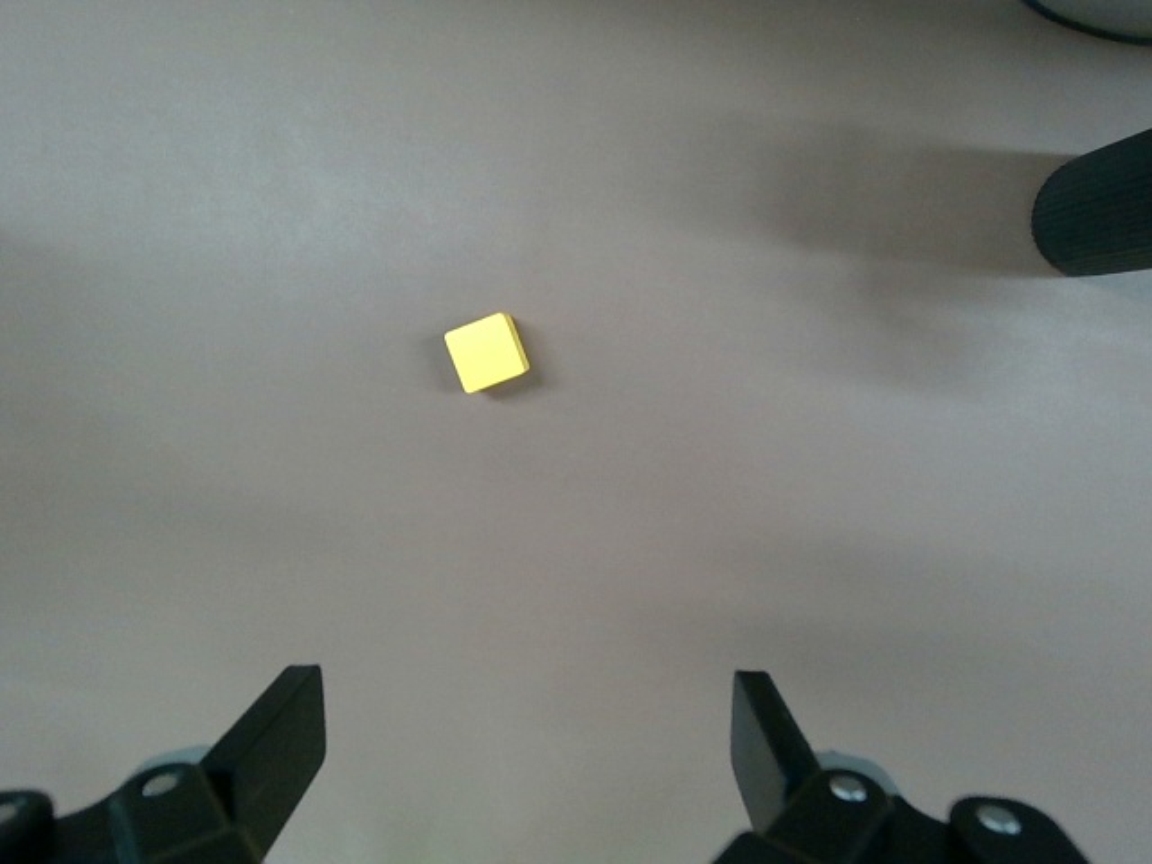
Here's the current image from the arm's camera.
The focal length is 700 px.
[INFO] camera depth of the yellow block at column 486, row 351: 53.2 centimeters
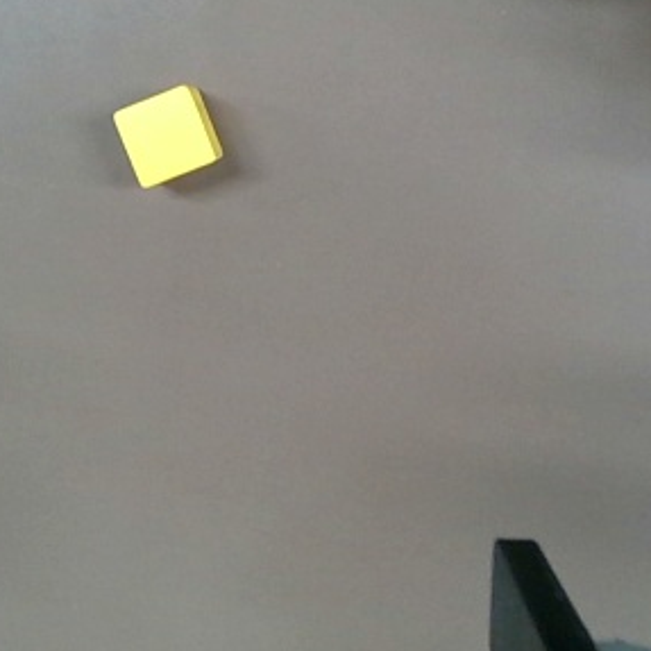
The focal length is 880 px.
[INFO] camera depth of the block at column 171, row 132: 52.8 centimeters
